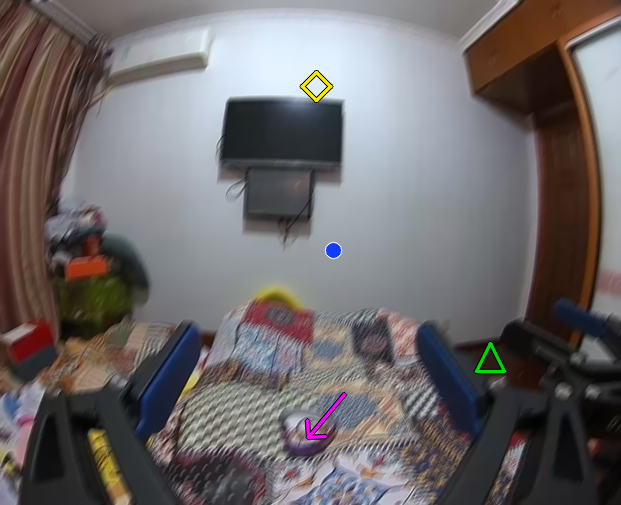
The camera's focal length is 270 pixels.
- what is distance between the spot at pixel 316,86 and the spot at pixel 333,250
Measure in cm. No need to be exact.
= 108
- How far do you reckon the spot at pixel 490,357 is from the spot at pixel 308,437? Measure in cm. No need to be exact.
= 200
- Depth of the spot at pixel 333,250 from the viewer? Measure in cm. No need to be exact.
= 166
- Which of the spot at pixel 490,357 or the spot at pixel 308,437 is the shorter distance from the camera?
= spot at pixel 308,437
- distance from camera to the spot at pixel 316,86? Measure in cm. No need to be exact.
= 153
